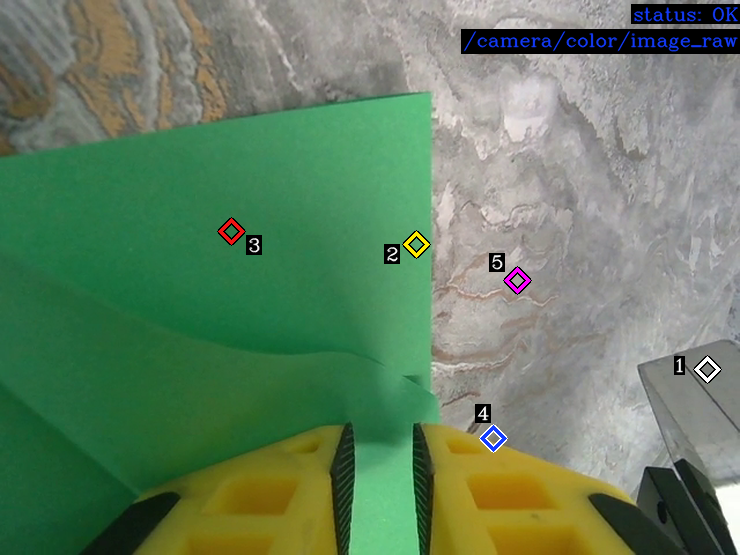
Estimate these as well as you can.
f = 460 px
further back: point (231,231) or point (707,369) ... Point (707,369)
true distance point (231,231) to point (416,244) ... 39 millimeters
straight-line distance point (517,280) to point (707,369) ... 49 millimeters
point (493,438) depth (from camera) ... 146 millimeters
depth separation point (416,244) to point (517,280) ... 39 millimeters
